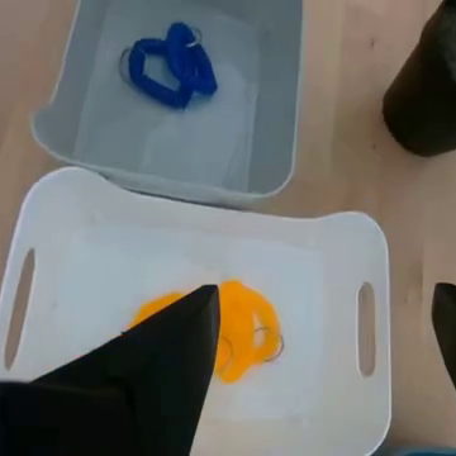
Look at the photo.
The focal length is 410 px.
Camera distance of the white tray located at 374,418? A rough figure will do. 22 centimetres
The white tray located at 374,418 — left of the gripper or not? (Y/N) N
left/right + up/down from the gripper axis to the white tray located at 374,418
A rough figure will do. right 4 centimetres, down 12 centimetres
